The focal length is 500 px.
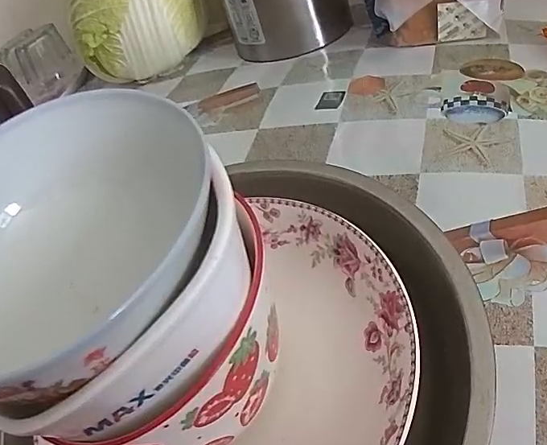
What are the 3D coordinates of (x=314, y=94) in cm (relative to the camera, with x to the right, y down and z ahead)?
(3.0, -10.9, 41.3)

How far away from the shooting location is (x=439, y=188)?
0.30m

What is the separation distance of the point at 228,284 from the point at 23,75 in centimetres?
64.5

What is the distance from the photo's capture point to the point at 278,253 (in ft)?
0.81

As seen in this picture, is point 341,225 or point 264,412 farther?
point 341,225

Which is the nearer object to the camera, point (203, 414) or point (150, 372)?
point (150, 372)

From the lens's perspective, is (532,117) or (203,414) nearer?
(203,414)

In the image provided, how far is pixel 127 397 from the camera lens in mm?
124

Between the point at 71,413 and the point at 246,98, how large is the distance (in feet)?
1.21

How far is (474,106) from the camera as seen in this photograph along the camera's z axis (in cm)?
34.5

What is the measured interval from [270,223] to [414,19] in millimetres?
271

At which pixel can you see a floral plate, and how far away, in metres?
(343, 402), 0.186 metres

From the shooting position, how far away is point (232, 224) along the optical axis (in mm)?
135

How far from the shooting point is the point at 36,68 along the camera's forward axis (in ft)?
2.06

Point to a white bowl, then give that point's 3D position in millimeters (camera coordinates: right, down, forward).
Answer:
[54, 241], at (-76, 3, 160)

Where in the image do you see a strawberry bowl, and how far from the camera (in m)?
[223,402], 0.155 m

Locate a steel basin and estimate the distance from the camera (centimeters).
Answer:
(448,322), 16.9 centimeters

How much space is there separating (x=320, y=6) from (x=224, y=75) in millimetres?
118

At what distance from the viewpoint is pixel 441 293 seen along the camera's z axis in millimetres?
179

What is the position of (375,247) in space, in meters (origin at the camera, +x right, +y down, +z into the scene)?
(0.042, 0.010, 0.202)

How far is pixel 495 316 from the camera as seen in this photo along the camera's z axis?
226 millimetres
